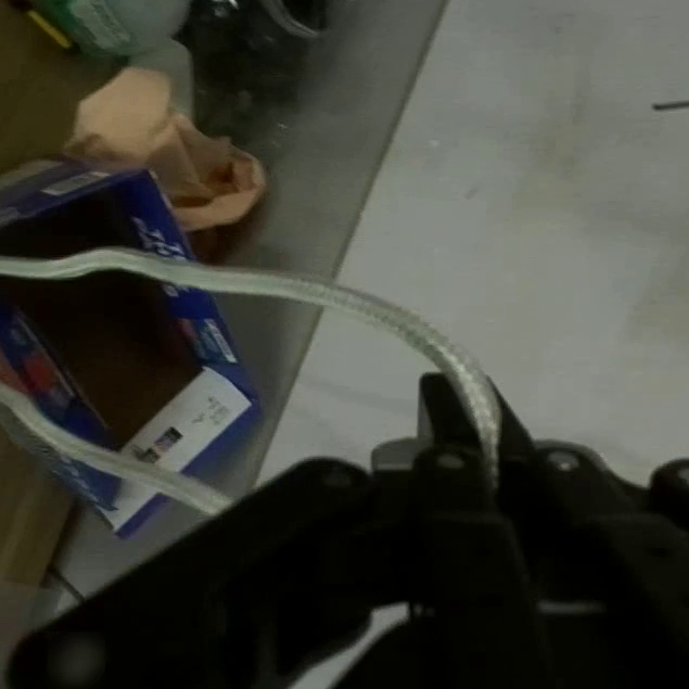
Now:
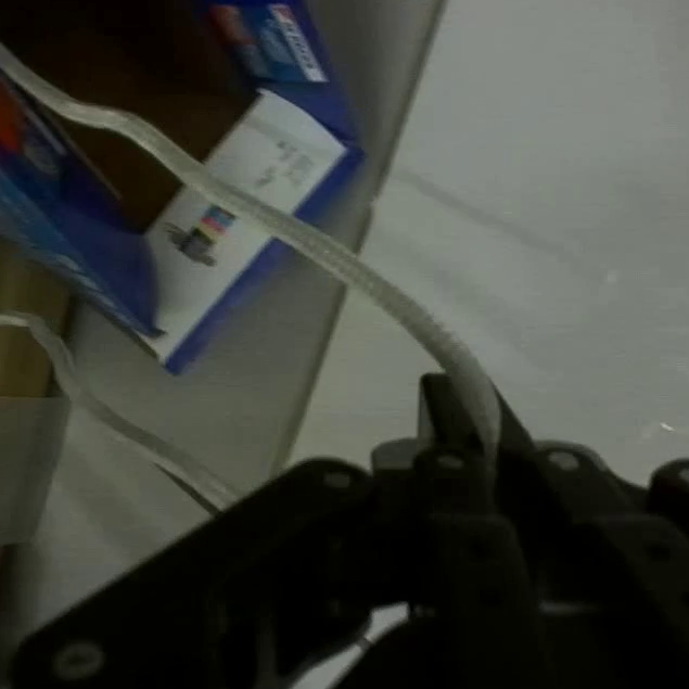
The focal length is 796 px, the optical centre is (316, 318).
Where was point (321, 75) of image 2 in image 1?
[234, 358]
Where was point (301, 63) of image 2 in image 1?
[223, 351]
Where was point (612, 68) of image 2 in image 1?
[398, 356]
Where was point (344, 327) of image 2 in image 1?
hidden
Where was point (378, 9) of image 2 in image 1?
[281, 319]
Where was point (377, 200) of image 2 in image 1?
[271, 436]
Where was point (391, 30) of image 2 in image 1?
[287, 332]
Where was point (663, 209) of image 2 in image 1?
hidden
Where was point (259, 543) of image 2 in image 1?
on the gripper
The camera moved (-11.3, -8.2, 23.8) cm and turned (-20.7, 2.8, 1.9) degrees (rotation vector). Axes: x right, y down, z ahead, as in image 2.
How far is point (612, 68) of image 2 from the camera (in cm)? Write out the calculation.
Same point in image 1: (398, 356)
Lens distortion: small
Corrected for the turn = (398, 356) rotated by (20.7, -2.8, -1.9) degrees = (358, 58)
Disparity in x = 358 - 612 = -254 px
Pixels from centre = 358 - 316 = 42 px
Depth = (focal length * move right - pixels from centre * move ahead) / disparity = (796 * (-11.3) - 42 * 23.8) / (-254) = (-8994.8 - 999.6) / (-254) = -9994.4 / (-254) = 39.3 cm
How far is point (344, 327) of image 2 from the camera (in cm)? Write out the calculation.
Same point in image 1: hidden, so can't triangulate
Depth by eye ≈ 47.4 cm
